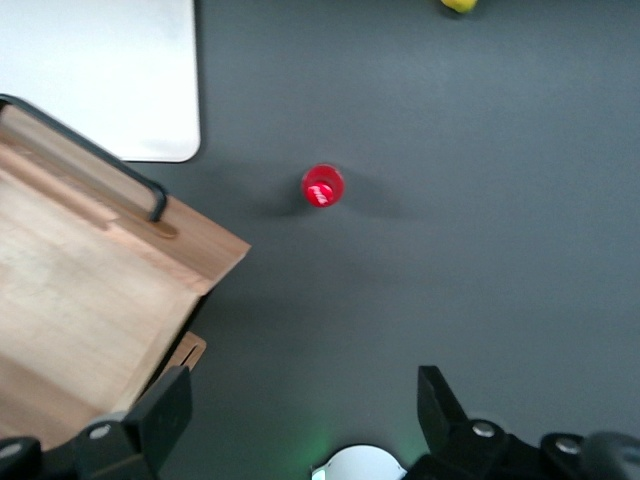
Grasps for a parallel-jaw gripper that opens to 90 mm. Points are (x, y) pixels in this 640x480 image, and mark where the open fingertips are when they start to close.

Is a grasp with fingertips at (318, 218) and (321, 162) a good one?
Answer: Yes

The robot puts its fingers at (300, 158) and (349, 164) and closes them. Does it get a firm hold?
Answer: No

